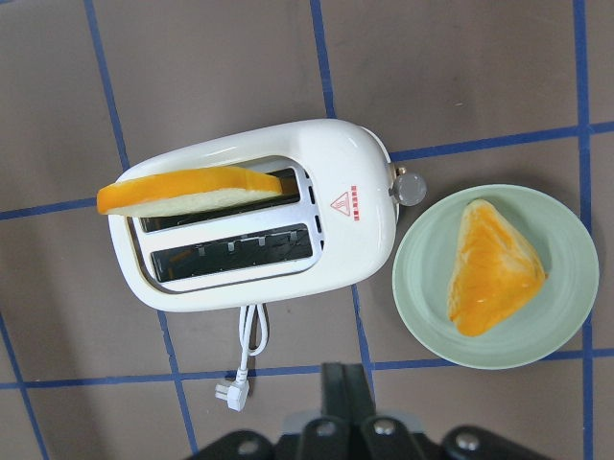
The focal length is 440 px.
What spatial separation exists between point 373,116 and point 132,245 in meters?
0.27

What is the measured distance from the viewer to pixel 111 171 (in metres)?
0.52

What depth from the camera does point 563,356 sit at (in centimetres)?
48.5

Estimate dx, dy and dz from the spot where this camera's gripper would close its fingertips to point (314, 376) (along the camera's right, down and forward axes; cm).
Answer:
(-0.9, 12.2, 38.0)

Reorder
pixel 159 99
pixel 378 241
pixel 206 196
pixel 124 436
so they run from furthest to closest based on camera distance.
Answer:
pixel 124 436 → pixel 159 99 → pixel 378 241 → pixel 206 196

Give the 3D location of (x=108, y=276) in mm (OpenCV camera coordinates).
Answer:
(-256, 62, 556)

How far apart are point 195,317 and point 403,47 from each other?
1.279 feet

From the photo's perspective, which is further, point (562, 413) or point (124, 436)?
point (124, 436)

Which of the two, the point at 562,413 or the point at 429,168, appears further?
the point at 562,413

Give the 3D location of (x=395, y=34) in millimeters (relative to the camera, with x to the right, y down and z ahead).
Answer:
(82, -191, 437)

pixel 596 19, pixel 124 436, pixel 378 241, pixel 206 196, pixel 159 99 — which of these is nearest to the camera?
pixel 206 196

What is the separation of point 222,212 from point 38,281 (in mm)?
372

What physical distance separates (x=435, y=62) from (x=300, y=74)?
13.5cm

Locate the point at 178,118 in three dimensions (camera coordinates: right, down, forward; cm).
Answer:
(-14.8, -12.0, 49.1)

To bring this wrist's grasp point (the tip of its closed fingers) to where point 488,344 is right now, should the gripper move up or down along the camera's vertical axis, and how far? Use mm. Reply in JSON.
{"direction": "down", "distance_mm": 69}

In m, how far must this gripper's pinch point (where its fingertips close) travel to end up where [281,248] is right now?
0.20

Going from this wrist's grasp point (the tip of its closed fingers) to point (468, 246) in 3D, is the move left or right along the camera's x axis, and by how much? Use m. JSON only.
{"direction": "right", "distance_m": 0.142}

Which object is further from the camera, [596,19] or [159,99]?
[159,99]

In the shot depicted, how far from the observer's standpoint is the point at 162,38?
1.553 feet

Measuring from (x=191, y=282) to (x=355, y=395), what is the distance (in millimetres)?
249

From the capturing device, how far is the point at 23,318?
1.946 feet

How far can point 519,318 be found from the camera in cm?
47.6

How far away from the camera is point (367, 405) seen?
12.6 cm

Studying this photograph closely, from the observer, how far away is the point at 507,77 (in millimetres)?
430

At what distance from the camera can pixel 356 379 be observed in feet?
0.47

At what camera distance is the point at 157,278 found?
1.177ft

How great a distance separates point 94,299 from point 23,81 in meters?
0.27
